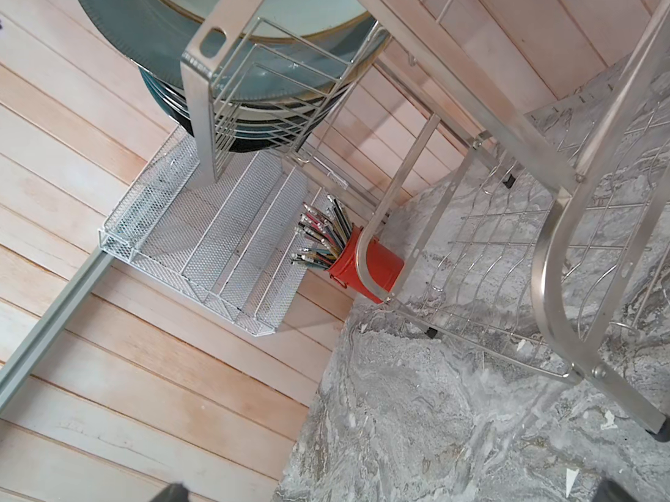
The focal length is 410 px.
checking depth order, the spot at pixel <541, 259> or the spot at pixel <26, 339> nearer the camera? the spot at pixel <541, 259>
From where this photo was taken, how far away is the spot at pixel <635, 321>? 29.2 centimetres
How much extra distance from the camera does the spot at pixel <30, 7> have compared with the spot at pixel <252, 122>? 49.1 centimetres
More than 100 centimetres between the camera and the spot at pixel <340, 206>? nope
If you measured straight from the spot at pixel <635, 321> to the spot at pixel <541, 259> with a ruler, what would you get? 15.9 centimetres
